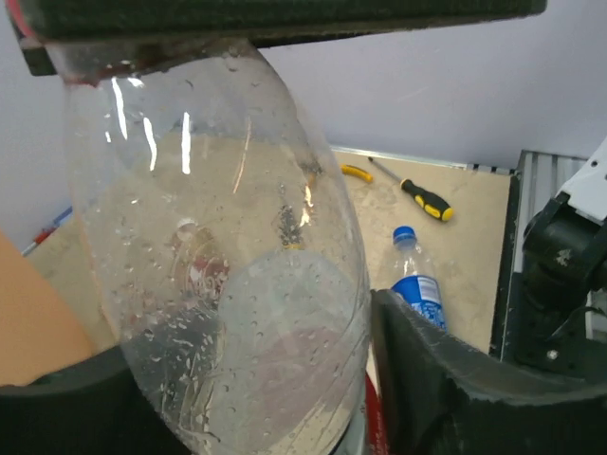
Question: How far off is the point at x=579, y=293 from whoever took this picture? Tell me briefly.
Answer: Measured from the camera, the point at x=579, y=293 is 409mm away.

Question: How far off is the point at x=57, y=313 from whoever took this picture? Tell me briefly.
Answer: Measured from the camera, the point at x=57, y=313 is 448mm away.

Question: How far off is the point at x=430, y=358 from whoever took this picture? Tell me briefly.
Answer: Measured from the camera, the point at x=430, y=358 is 83mm away.

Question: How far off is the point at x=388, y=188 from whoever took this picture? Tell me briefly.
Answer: Measured from the camera, the point at x=388, y=188 is 671mm away.

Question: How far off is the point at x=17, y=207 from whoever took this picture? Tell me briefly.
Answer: Measured from the camera, the point at x=17, y=207 is 680mm away.

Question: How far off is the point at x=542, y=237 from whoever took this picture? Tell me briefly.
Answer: Measured from the camera, the point at x=542, y=237 is 390mm away.

